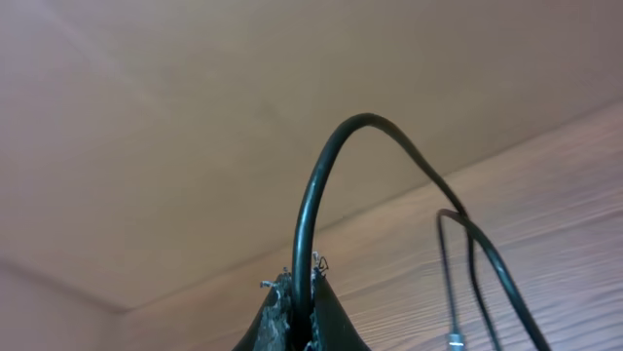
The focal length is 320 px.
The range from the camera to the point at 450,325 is forty-four centimetres.
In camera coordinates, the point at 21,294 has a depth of eighty centimetres.
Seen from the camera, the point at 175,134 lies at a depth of fifty-one centimetres.
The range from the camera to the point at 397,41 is forty-two centimetres.
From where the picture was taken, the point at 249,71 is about forty-four centimetres away.
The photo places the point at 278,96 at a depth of forty-seven centimetres.
